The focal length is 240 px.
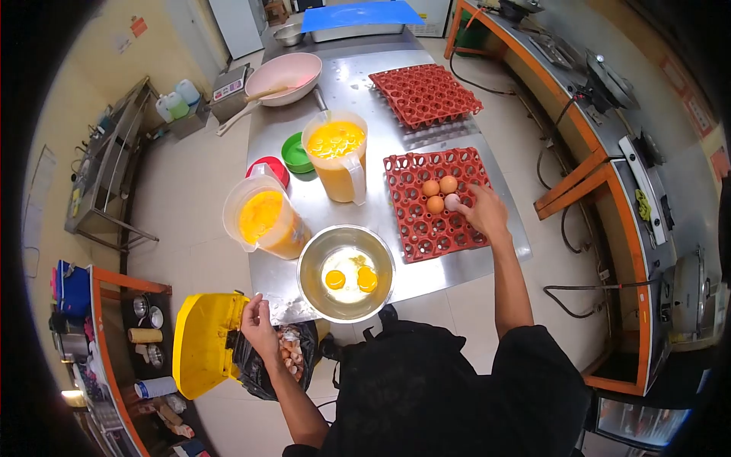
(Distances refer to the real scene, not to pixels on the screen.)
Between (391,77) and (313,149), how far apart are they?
1.579 feet

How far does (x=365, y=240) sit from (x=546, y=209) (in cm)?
155.7

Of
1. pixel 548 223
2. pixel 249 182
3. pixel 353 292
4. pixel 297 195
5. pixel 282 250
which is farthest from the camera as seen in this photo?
pixel 548 223

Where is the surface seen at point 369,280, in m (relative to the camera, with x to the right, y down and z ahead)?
(-0.033, 0.127, 0.561)

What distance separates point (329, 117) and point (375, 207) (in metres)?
0.263

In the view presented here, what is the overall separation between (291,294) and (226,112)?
2037 mm

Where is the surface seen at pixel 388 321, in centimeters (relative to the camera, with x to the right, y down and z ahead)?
(3.0, 52.5, 126.2)

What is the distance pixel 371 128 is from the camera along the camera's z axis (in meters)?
0.715

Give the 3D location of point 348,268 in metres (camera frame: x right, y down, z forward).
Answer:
(-0.083, 0.097, 0.562)

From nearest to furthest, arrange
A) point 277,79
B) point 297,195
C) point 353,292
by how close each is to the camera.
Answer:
point 353,292 < point 297,195 < point 277,79

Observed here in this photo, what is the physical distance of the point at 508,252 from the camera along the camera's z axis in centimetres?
39.9

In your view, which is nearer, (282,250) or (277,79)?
(282,250)

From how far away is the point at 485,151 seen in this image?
2.290ft

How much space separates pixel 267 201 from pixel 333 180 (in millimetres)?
159

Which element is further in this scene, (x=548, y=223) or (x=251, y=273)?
(x=548, y=223)

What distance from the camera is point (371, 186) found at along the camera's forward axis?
2.127 feet

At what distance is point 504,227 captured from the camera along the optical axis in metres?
0.419

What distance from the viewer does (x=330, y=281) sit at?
0.553m

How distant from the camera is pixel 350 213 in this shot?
0.618 m

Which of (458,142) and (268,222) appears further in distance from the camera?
(458,142)

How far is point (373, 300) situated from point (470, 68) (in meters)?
2.692

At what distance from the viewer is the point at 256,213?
432 mm

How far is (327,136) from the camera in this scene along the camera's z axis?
0.468 m
